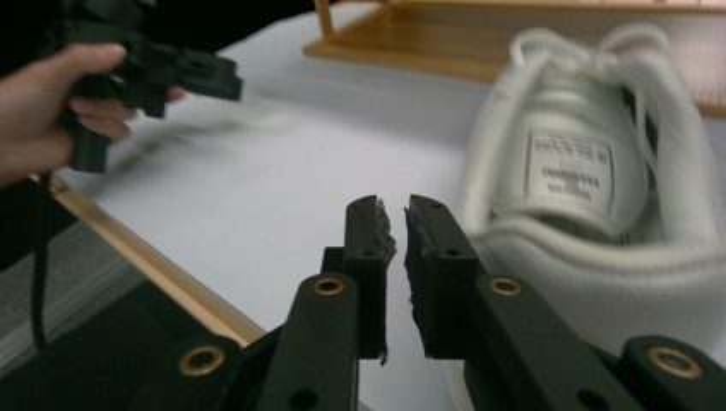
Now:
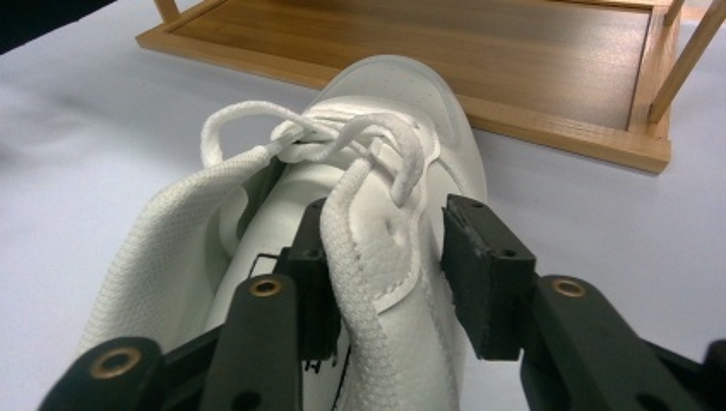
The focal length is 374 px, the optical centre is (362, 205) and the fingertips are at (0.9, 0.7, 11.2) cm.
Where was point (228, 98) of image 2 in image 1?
[394, 87]
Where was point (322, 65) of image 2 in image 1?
[473, 62]
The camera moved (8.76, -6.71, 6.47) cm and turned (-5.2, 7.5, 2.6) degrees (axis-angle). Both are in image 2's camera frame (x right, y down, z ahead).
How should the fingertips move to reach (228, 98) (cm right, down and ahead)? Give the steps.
Same point in image 1: (394, 87)
Lens distortion: small
With the camera's turn undone = (394, 87) rotated by (5.2, -7.5, -2.6) degrees = (339, 48)
Shift in x = 339 − 228 = 111 px
Pixels from centre = 339 − 362 = -23 px
Depth = (focal length × move right − pixels from centre × move ahead) / shift = (374 × 8.76 − (-23) × 6.47) / 111 = (3276.24 − (-148.81)) / 111 = 3425.05 / 111 = 30.9 cm
Right of the camera = (x − centre x) × depth / focal length = (228 − 362) × 30.9 / 374 = -11.1 cm
Down from the camera = (y − centre y) × depth / focal length = (98 − 205) × 30.9 / 374 = -8.8 cm
Offset = (right, down, depth) − fingertips = (-11.1, -8.8, 30.9) − (0.9, 0.7, 11.2) = (-12.0, -9.5, 19.7) cm
Between the fingers? no
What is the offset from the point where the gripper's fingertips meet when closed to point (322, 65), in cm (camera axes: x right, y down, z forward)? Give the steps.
Same point in image 1: (473, 62)
Lens distortion: small
With the camera's turn undone = (473, 62) rotated by (5.2, -7.5, -2.6) degrees = (417, 23)
Shift in x = 417 − 322 = 95 px
Pixels from centre = 417 − 362 = 55 px
Depth = (focal length × move right − pixels from centre × move ahead) / shift = (374 × 8.76 − 55 × 6.47) / 95 = (3276.24 − 355.85) / 95 = 2920.39 / 95 = 30.7 cm
Right of the camera = (x − centre x) × depth / focal length = (322 − 362) × 30.7 / 374 = -3.3 cm
Down from the camera = (y − centre y) × depth / focal length = (65 − 205) × 30.7 / 374 = -11.5 cm
Offset = (right, down, depth) − fingertips = (-3.3, -11.5, 30.7) − (0.9, 0.7, 11.2) = (-4.2, -12.2, 19.5) cm
Between the fingers? no
